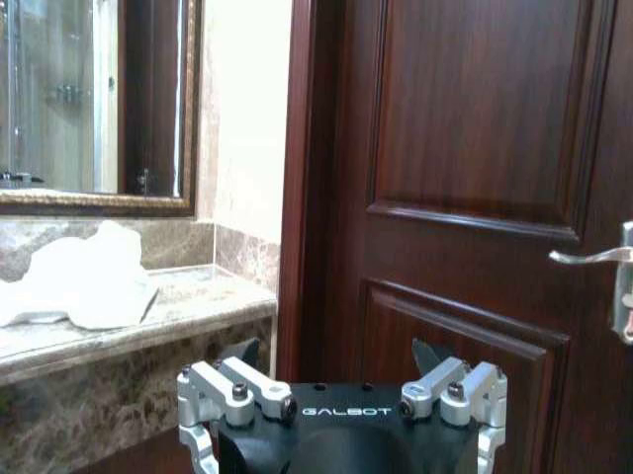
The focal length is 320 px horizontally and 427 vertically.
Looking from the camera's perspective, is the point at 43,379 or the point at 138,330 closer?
the point at 43,379

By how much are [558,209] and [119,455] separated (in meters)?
0.931

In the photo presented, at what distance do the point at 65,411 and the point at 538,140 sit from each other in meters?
0.934

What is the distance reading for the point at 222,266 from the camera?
43.16 inches

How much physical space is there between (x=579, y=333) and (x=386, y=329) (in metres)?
0.374

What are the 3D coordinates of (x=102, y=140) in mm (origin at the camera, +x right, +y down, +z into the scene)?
(-1414, -491, 2102)

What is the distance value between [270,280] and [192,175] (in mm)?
389

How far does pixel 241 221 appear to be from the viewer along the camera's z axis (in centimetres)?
103.2

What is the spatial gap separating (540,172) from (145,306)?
800mm

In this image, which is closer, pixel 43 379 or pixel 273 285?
pixel 43 379

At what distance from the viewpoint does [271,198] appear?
36.75 inches

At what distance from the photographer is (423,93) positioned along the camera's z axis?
2.348 ft

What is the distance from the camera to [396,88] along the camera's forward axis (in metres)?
0.762

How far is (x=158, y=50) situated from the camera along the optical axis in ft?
5.587

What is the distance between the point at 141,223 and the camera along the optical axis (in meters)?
0.962

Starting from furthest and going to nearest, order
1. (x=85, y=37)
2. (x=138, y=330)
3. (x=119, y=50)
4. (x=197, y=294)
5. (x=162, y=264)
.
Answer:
(x=85, y=37) > (x=119, y=50) > (x=162, y=264) > (x=197, y=294) > (x=138, y=330)

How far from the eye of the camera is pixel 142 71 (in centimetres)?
183.0

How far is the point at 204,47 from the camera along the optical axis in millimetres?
1061

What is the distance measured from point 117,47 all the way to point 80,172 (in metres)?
0.889

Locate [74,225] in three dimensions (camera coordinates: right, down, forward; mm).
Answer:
(-644, -30, 847)

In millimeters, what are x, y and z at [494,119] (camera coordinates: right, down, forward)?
(338, -175, 617)

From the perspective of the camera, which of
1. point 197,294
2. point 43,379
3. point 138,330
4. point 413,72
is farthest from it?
point 197,294

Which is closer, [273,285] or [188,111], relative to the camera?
[273,285]
